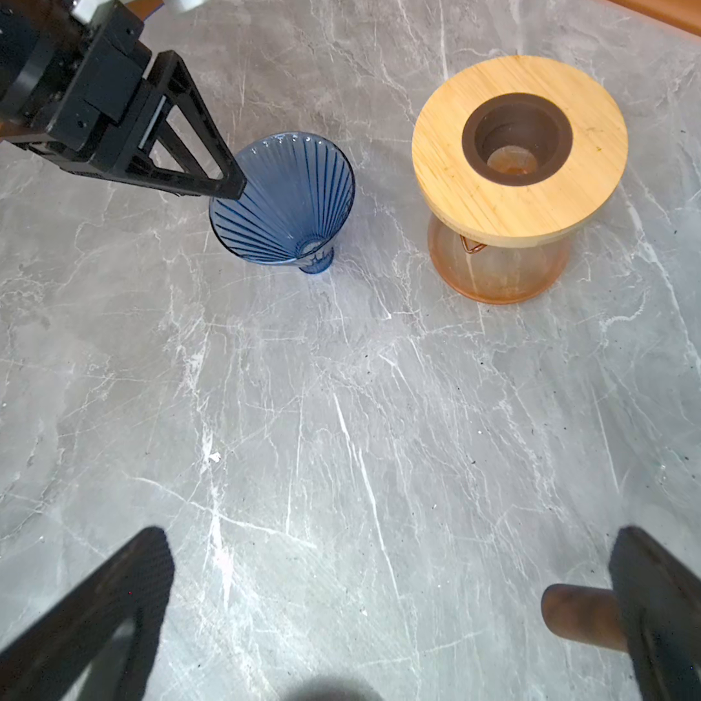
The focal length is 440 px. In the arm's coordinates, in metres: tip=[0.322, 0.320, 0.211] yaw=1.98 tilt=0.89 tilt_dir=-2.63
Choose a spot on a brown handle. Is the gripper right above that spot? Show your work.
Brown handle: at (577, 610)
Where the gripper would land: (431, 520)
Error right in the picture: about 0.069 m
Error up in the picture: about -0.034 m
Picture right, in the arm's axes = (cos(yaw), sin(yaw)) = (cos(1.98), sin(1.98)) = (-0.398, 0.917)
Picture up, in the arm's axes = (-sin(yaw), cos(yaw)) = (-0.917, -0.398)
Move = error right * picture right + error up * picture up = 0.069 * (-0.398, 0.917) + (-0.034) * (-0.917, -0.398) = (0.004, 0.077) m
Goal = tip + move = (0.322, 0.320) + (0.004, 0.077) = (0.326, 0.397) m
Length of the move = sqrt(0.004^2 + 0.077^2) = 0.077 m
Lined up (within 0.02 m)? 0.077 >= 0.02, so no
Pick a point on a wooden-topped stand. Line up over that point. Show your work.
Wooden-topped stand: at (522, 131)
Where the gripper would land: (431, 520)
Error right in the picture: about 0.067 m
Error up in the picture: about 0.201 m
Picture right, in the arm's axes = (cos(yaw), sin(yaw)) = (cos(1.98), sin(1.98)) = (-0.398, 0.917)
Picture up, in the arm's axes = (-sin(yaw), cos(yaw)) = (-0.917, -0.398)
Move = error right * picture right + error up * picture up = 0.067 * (-0.398, 0.917) + 0.201 * (-0.917, -0.398) = (-0.211, -0.019) m
Goal = tip + move = (0.322, 0.320) + (-0.211, -0.019) = (0.111, 0.301) m
Length of the move = sqrt((-0.211)^2 + (-0.019)^2) = 0.212 m
Already lined up (within 0.02 m)? 0.212 >= 0.02, so no
